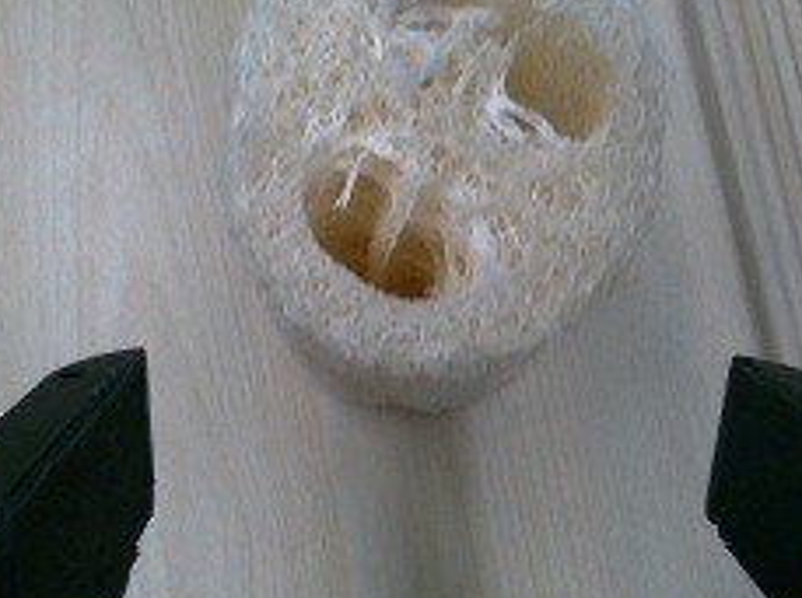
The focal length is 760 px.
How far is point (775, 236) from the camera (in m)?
0.175
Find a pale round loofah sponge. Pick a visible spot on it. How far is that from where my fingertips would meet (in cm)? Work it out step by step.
Where the fingertips would meet: pixel (416, 379), depth ≈ 11.2 cm
Pale round loofah sponge: pixel (446, 141), depth ≈ 9.8 cm
Ahead = object depth − fingertip depth = 9.8 − 11.2 = -1.4 cm
Right of the fingertips ≈ 0.3 cm
Down from the fingertips ≈ -3.1 cm
Total distance = √(ahead² + right² + down²) = √((-1.4)² + 0.3² + (-3.1)²) = 3.4 cm
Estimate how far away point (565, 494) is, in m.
0.170
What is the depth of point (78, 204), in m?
0.181
